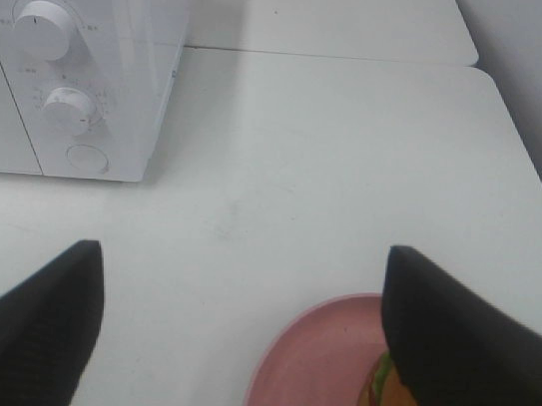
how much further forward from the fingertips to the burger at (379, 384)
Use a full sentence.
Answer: In the gripper's forward direction, the gap from the tips to the burger at (379, 384) measures 0.135 m.
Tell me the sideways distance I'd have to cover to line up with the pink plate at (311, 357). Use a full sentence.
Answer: Lining my fingers up with the pink plate at (311, 357) takes a sideways move of 0.050 m to the right.
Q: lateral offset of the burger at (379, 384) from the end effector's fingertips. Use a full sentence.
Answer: Taken left-right from the claw, the burger at (379, 384) is located 0.084 m to the right.
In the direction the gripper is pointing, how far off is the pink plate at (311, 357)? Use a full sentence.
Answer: In the pointing direction, the distance still to close between the jaws and the pink plate at (311, 357) is 0.183 m.
